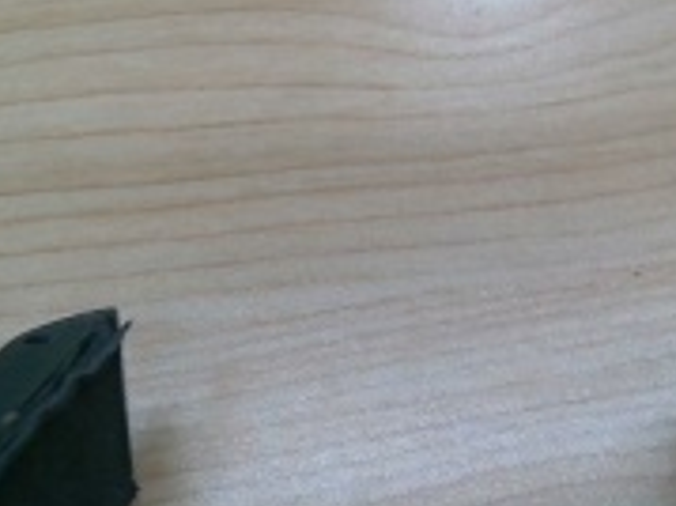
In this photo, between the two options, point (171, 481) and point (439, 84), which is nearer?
point (171, 481)

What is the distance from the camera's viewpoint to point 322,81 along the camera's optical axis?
0.451ft

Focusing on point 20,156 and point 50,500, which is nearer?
point 50,500

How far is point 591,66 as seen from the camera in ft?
0.450

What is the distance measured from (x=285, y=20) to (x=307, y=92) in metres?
0.017

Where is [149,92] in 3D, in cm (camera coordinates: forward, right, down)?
(13.8, -3.1, -2.6)

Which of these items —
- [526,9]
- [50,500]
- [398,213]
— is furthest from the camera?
[526,9]

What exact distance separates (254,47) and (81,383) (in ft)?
0.264

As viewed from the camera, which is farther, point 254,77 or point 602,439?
point 254,77

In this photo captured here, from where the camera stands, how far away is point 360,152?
0.426 feet

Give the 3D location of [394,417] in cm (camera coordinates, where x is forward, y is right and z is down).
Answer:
(10.7, 0.8, 2.2)

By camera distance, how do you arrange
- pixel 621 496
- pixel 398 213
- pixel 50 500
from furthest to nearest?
pixel 398 213 → pixel 621 496 → pixel 50 500

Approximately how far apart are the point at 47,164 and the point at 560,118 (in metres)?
0.081

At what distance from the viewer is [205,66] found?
14.0 cm

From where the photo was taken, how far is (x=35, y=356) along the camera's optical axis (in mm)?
81

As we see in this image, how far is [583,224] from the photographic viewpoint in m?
0.121

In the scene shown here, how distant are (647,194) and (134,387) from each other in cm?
8.0

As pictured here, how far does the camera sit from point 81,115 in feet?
0.445

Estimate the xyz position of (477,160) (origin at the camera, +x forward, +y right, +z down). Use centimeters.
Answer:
(12.8, 2.2, -1.4)

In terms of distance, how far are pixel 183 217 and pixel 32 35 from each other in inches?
1.88

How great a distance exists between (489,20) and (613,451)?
0.078 meters

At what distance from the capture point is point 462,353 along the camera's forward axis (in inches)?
4.38

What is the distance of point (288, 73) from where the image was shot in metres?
0.139
